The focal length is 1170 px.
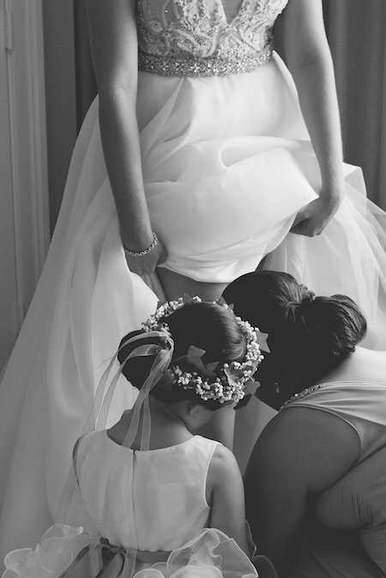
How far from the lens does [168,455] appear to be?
72.9 inches

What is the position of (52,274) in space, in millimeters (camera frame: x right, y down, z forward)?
(-299, -30, 2520)

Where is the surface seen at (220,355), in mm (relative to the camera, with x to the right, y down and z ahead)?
(42, 103, 1813)

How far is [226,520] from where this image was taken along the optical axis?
74.7 inches

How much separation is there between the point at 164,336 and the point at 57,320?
0.62 metres

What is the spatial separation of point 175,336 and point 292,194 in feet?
2.03

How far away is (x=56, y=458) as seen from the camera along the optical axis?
2.38 m

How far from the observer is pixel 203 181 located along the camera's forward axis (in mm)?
2252

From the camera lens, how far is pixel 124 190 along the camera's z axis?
88.3 inches

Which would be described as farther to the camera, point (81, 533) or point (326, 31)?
point (326, 31)

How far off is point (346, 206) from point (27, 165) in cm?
118

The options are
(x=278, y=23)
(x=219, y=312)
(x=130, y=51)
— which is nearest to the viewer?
(x=219, y=312)

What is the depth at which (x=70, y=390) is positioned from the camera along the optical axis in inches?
94.3

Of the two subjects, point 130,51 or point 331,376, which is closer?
point 331,376

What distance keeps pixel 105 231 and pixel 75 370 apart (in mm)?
290

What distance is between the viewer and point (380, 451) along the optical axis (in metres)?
1.82

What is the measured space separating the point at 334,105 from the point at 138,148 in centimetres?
44

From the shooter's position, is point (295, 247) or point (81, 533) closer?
point (81, 533)

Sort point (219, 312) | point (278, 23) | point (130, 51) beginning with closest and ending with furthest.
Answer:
point (219, 312) → point (130, 51) → point (278, 23)

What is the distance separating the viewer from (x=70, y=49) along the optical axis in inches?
134

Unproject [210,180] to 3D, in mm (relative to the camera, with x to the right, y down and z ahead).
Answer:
(34, -209, 2253)

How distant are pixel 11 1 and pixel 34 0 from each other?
0.07m

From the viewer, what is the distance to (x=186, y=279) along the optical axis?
235cm
